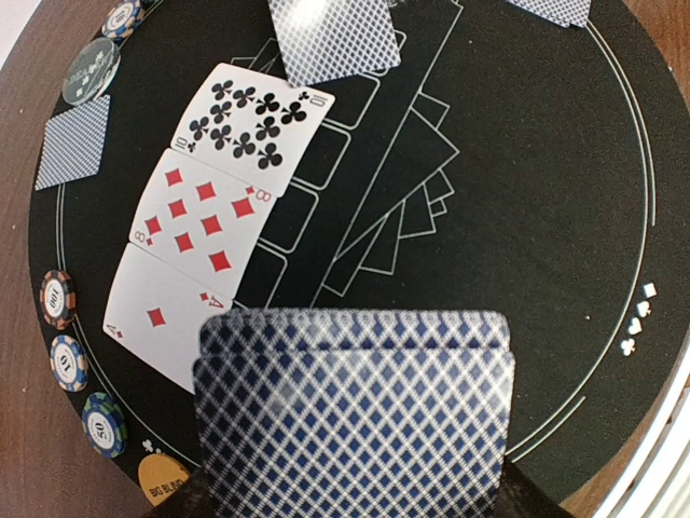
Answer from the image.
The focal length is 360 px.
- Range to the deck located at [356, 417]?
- Estimated at 2.4 inches.
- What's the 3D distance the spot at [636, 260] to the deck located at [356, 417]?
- Looks like 7.0 inches.
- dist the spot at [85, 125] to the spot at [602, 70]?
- My estimate is 13.7 inches.
